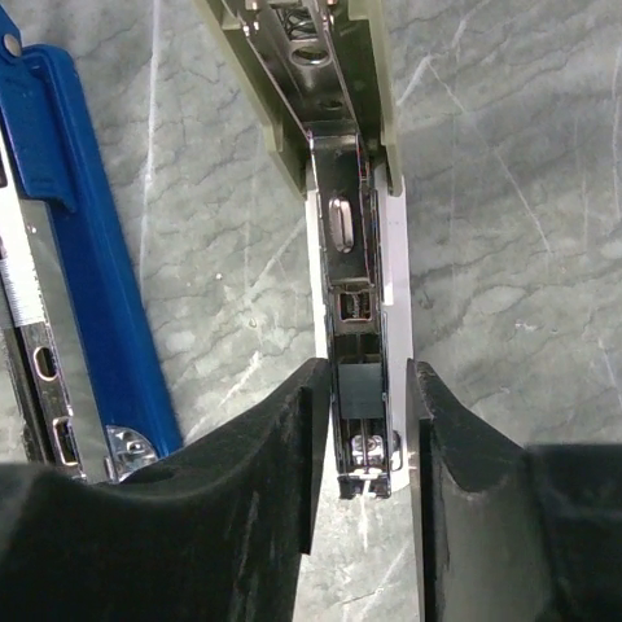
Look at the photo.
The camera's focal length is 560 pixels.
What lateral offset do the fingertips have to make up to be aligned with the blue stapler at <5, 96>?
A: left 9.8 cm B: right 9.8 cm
A: left 9.8 cm
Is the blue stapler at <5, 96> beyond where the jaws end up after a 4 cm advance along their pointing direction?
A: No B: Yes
B: Yes
